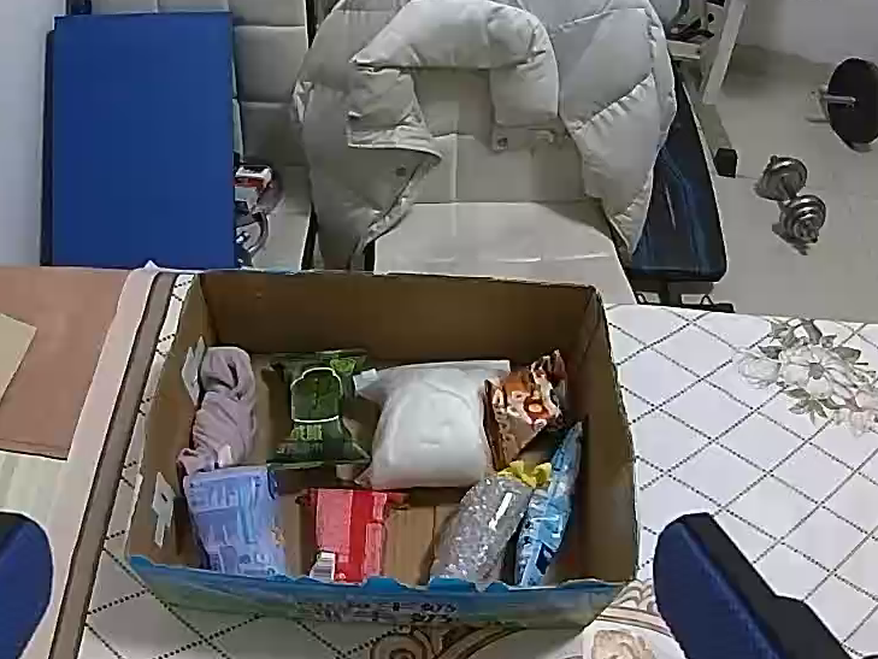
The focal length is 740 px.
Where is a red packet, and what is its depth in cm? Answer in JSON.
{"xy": [355, 530], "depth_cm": 51.1}
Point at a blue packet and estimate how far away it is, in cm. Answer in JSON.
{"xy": [239, 517], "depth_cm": 49.2}
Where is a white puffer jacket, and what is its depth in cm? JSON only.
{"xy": [611, 68], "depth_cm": 98.9}
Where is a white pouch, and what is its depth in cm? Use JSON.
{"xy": [428, 425], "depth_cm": 54.1}
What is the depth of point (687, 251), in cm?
152.5
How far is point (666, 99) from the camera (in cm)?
102.1
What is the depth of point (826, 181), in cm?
183.3
